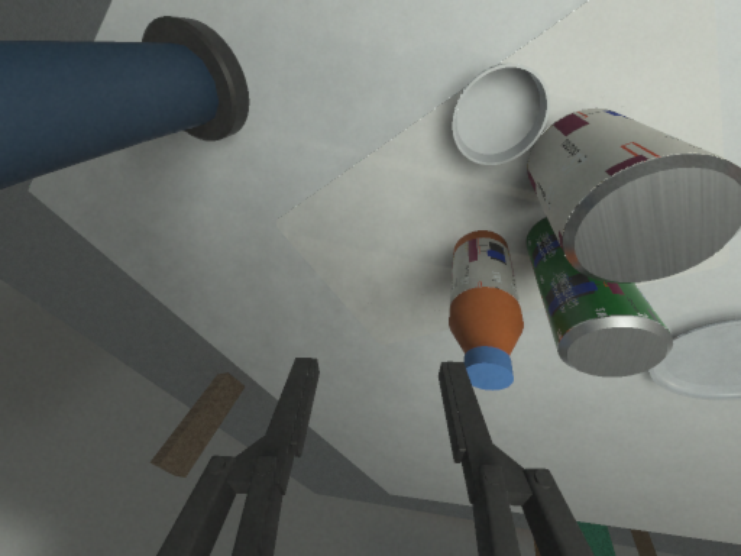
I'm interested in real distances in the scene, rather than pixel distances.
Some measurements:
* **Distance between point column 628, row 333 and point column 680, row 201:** 70 mm
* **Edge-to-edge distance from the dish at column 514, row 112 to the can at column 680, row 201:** 7 mm
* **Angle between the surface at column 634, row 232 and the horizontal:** 0°
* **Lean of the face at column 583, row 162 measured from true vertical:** 0°
